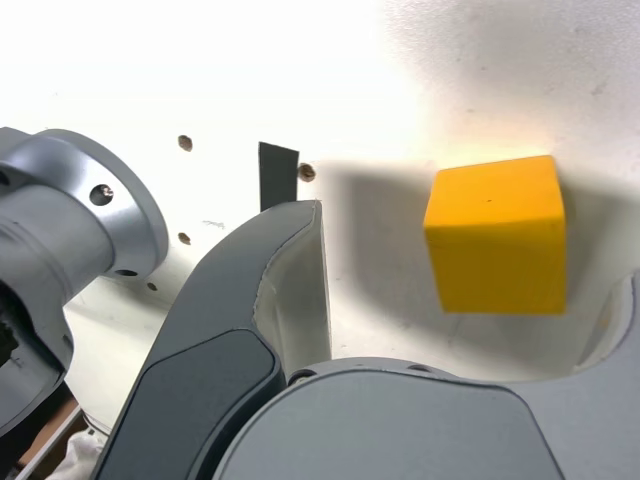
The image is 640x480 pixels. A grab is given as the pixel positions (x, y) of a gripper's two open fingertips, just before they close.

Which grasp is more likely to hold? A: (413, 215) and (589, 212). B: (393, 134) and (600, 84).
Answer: A

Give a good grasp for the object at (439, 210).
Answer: [[414, 226], [594, 213]]

